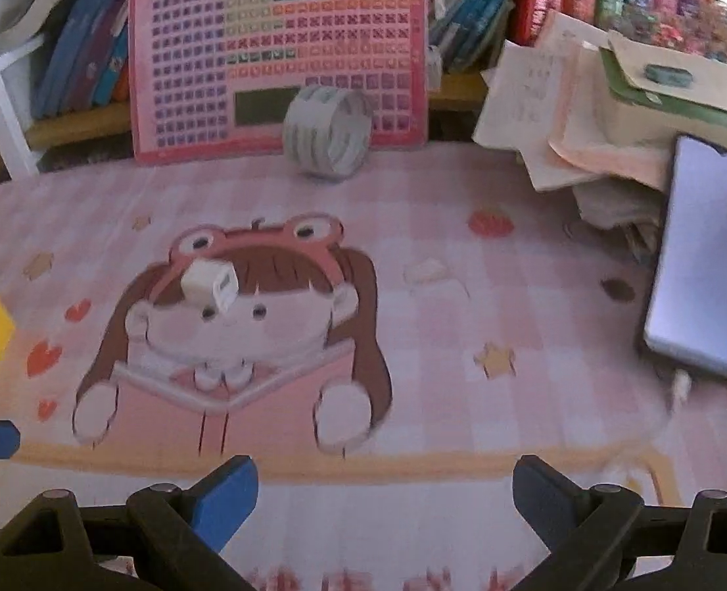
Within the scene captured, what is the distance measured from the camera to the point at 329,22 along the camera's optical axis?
428 mm

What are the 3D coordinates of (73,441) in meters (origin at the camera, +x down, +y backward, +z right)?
(0.086, -0.257, -0.181)

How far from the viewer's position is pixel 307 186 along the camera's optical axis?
432 millimetres

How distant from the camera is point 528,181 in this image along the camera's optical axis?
1.396 ft

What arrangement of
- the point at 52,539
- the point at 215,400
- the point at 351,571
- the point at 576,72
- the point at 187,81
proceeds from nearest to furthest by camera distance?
the point at 52,539, the point at 351,571, the point at 215,400, the point at 576,72, the point at 187,81

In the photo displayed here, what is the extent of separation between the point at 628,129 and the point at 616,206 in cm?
5.8

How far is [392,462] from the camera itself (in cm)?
24.2

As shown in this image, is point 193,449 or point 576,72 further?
point 576,72

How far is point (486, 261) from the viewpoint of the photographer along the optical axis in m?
0.35

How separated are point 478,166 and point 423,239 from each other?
0.413ft

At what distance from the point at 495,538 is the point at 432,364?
0.359 ft

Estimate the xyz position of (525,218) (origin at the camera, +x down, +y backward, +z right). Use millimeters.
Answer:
(-64, -384, 131)

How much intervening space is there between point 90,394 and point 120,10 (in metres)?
0.46

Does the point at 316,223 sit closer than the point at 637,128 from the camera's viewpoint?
No

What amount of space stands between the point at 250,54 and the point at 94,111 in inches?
10.31

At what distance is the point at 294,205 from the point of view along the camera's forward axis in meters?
0.41

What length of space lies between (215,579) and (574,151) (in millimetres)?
331

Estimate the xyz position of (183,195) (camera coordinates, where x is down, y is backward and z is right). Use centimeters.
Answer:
(-9.7, -43.9, -17.0)

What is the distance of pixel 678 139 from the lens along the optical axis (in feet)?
0.89

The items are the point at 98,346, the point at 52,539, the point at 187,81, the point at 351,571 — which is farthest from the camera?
the point at 187,81

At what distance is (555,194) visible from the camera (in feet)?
1.34

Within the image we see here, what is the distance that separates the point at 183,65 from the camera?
44.8cm
